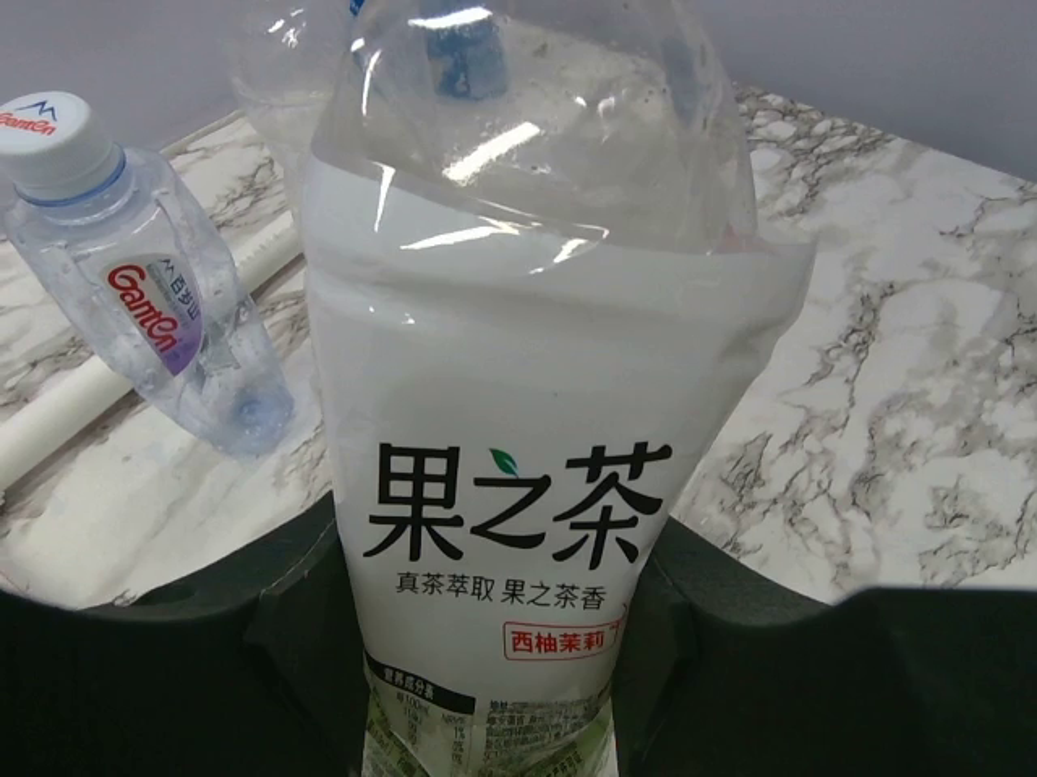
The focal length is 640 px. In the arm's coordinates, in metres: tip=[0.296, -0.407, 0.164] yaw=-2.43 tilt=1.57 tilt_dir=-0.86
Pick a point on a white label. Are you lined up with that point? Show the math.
White label: at (519, 488)
Where the gripper would land, going straight down: (495, 476)
Gap right in the picture ~ 0.008 m
Gap up in the picture ~ -0.038 m
Picture right, in the arm's axes = (cos(yaw), sin(yaw)) = (cos(-2.43), sin(-2.43)) = (-0.757, -0.653)
Picture up, in the arm's axes = (-sin(yaw), cos(yaw)) = (0.653, -0.757)
Move = gap right * picture right + gap up * picture up = 0.008 * (-0.757, -0.653) + (-0.038) * (0.653, -0.757) = (-0.031, 0.024) m
New position = tip + move = (0.296, -0.407) + (-0.031, 0.024) = (0.265, -0.383) m
Length of the move = sqrt((-0.031)**2 + 0.024**2) = 0.039 m
Lined up (within 0.02 m)? 0.039 >= 0.02, so no
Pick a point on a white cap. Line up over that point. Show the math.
White cap: at (59, 149)
Where the gripper would land, going straight down: (495, 476)
Gap right in the picture ~ -0.130 m
Gap up in the picture ~ 0.093 m
Picture right, in the arm's axes = (cos(yaw), sin(yaw)) = (cos(-2.43), sin(-2.43)) = (-0.757, -0.653)
Picture up, in the arm's axes = (-sin(yaw), cos(yaw)) = (0.653, -0.757)
Move = gap right * picture right + gap up * picture up = -0.130 * (-0.757, -0.653) + 0.093 * (0.653, -0.757) = (0.159, 0.014) m
New position = tip + move = (0.296, -0.407) + (0.159, 0.014) = (0.455, -0.393) m
Length of the move = sqrt(0.159**2 + 0.014**2) = 0.160 m
Already lined up (within 0.02 m)? 0.160 >= 0.02, so no
